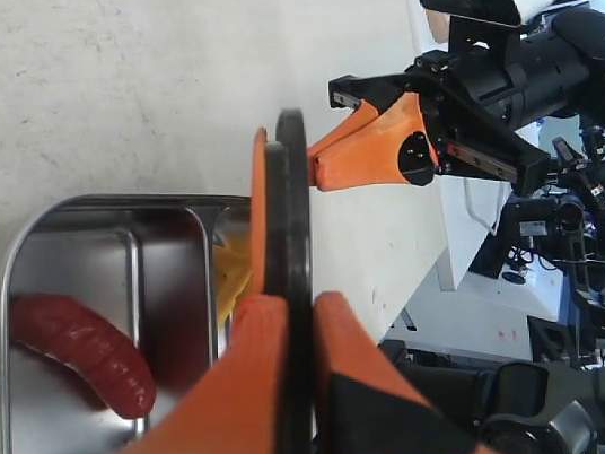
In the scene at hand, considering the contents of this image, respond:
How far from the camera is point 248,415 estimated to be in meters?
0.07

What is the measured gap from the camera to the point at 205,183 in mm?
385

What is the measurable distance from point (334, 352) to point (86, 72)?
0.26m

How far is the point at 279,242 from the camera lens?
112mm

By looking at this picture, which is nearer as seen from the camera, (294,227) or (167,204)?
(294,227)

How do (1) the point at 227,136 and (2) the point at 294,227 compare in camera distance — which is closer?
(2) the point at 294,227

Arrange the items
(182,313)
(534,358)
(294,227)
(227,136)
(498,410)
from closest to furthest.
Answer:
(294,227), (182,313), (227,136), (498,410), (534,358)

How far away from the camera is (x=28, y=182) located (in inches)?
10.56

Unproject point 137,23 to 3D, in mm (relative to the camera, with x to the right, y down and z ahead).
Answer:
(-102, -126, 335)

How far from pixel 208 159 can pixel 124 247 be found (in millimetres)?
101

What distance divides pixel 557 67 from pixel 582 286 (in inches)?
51.31

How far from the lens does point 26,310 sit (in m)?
0.25

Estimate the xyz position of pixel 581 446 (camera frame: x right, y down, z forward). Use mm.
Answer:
(234, 183, 489)

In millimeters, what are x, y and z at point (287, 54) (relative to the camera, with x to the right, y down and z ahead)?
(-14, -157, 498)

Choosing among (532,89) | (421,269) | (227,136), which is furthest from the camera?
(421,269)

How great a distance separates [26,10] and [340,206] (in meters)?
0.37

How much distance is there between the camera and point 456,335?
5.998 feet

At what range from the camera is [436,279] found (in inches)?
37.01

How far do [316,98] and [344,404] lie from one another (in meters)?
0.49

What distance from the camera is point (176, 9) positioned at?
0.37 m

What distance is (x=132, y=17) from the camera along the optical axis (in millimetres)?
333

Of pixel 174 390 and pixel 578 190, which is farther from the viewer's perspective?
pixel 578 190

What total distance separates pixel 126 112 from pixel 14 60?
72mm
